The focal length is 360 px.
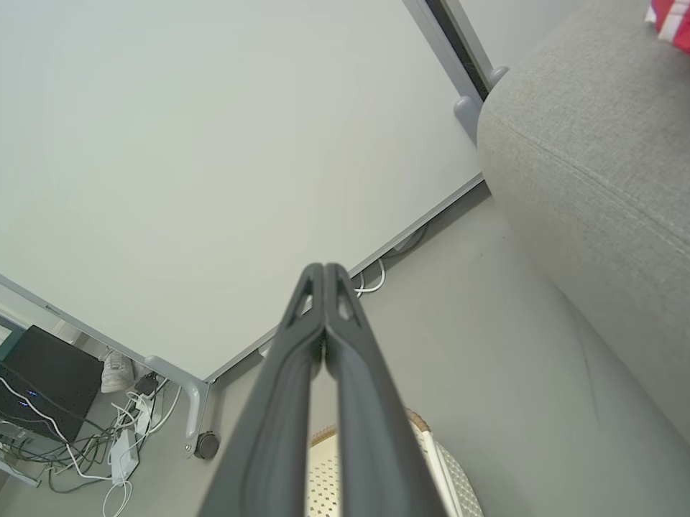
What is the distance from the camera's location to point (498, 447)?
49.5cm

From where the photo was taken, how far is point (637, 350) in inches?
10.42

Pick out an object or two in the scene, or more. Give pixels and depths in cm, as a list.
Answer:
- dark box (31, 384): 159.6 cm

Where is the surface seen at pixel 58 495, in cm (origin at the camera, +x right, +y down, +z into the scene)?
(-117.7, 97.8, 133.2)

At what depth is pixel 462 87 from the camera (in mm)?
662

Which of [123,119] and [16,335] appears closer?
[123,119]

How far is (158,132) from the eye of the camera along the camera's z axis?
615 mm

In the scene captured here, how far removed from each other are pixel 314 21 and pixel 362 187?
12.18 inches

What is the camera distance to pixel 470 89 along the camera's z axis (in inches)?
26.25

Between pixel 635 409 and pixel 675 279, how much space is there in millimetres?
335

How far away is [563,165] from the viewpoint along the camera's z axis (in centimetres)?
27.7

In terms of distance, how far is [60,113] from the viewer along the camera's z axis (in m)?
0.570

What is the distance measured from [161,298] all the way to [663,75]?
89.5 cm

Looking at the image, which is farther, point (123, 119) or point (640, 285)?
point (123, 119)

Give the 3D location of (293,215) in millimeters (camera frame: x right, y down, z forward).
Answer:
(-111, -93, 746)

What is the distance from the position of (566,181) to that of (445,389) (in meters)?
0.429

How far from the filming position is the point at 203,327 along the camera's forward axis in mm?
876

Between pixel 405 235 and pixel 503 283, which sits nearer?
pixel 503 283
